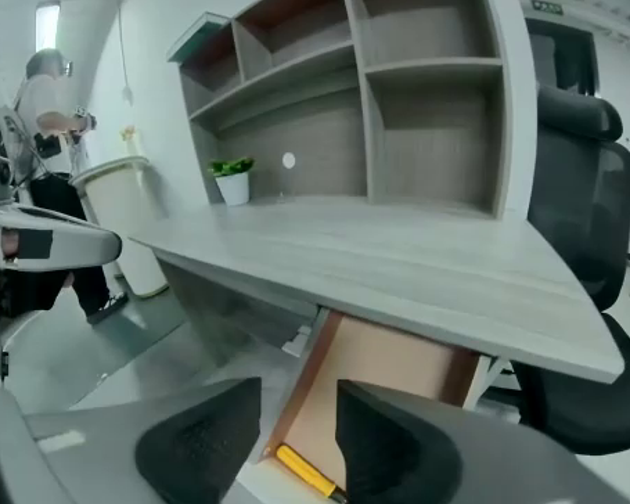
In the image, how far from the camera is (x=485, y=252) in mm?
190

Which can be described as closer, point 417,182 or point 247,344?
point 417,182

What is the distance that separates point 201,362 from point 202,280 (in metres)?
0.41

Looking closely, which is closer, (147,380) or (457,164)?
(457,164)

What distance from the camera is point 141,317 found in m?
0.80

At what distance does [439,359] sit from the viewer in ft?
0.70

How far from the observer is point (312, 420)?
9.11 inches

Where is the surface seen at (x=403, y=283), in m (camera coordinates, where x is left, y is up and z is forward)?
(-0.071, -0.024, 0.160)

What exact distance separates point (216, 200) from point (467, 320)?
872mm

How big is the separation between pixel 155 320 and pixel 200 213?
580 millimetres

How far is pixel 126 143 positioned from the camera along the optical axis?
3.630 ft

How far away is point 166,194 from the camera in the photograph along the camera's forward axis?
49.33 inches

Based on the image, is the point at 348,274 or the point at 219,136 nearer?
the point at 348,274

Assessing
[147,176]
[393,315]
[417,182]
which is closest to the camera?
[393,315]

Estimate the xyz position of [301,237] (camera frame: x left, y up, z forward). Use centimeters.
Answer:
(1.9, 2.0, 28.8)

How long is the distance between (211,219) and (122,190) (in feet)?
2.62

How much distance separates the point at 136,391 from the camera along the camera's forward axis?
1.824 ft

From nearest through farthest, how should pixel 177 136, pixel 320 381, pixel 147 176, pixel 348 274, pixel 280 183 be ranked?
pixel 348 274 < pixel 320 381 < pixel 280 183 < pixel 177 136 < pixel 147 176

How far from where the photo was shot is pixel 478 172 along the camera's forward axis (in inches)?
15.77

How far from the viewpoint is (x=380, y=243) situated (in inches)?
9.39

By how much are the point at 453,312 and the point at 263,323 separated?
724 millimetres

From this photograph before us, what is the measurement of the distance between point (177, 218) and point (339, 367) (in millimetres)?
708

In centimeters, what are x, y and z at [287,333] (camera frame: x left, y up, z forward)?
(9.5, -28.0, 68.5)
